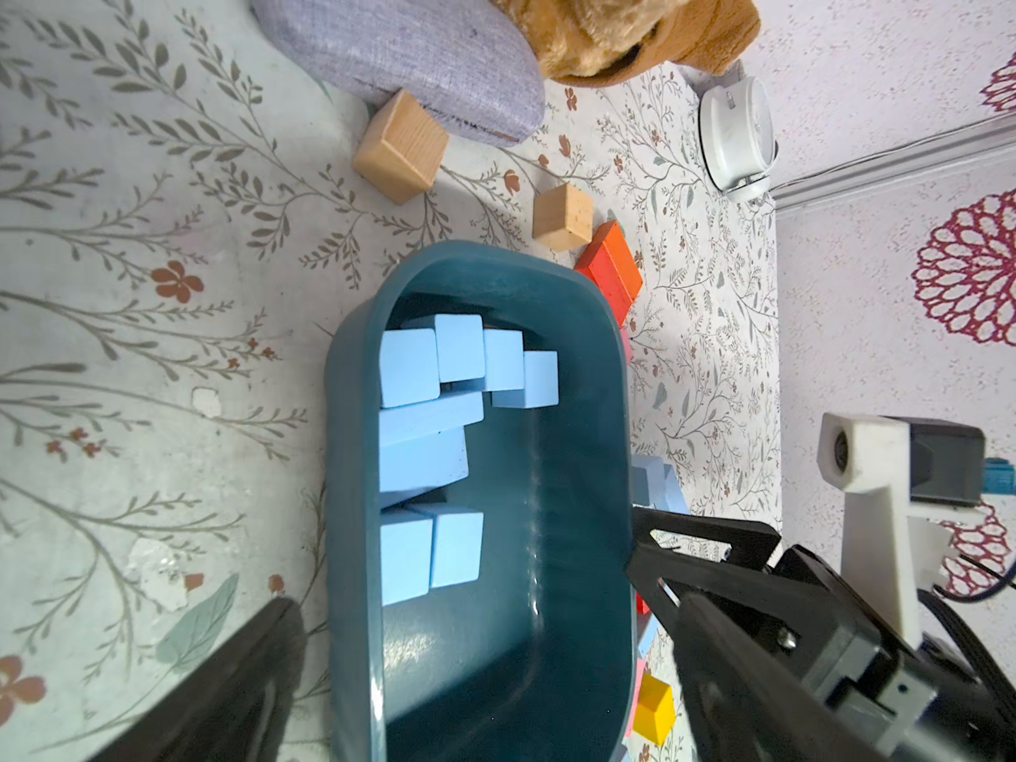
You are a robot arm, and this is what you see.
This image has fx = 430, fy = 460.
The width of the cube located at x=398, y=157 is 0.040 meters.
